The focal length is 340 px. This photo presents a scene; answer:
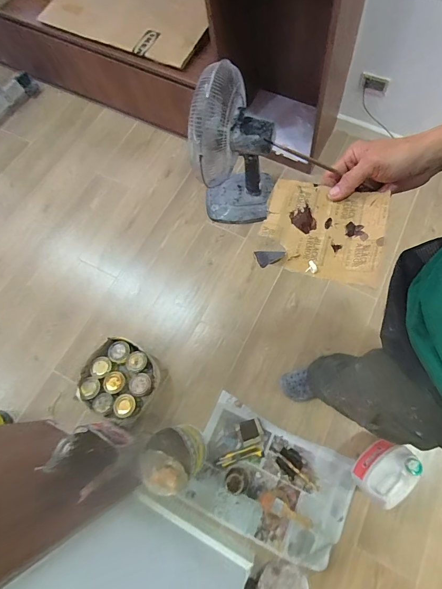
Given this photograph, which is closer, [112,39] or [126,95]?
[112,39]

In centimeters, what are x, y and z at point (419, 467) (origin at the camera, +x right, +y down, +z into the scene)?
(56.0, 47.7, 92.4)

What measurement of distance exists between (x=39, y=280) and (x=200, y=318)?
67.7 centimetres

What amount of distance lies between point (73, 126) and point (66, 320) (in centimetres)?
93.0

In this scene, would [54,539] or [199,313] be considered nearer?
[54,539]

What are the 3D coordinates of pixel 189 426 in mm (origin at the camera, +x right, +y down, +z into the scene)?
(-91, 441, 1240)

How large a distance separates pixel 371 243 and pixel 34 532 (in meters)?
0.867

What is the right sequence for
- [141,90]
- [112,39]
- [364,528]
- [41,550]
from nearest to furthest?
1. [41,550]
2. [364,528]
3. [112,39]
4. [141,90]

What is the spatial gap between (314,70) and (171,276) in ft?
3.612

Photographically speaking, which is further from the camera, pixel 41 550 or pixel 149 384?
pixel 149 384

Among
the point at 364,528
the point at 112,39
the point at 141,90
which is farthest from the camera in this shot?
the point at 141,90

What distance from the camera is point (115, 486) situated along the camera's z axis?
105.7 centimetres

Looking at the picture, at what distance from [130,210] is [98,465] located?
0.963 metres

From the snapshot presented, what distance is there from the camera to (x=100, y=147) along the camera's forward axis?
1.662m

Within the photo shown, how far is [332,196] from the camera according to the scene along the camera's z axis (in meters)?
0.368

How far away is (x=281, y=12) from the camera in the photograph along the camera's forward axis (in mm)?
918

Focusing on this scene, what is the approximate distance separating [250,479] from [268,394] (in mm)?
268

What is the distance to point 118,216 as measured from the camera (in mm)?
1546

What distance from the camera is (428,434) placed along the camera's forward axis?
47.5cm

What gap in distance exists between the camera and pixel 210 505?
1191mm

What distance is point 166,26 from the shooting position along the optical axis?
1.209 meters

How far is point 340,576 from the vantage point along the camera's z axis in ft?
3.549

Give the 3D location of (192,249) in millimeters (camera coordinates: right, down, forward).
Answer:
(-109, -205, 1455)
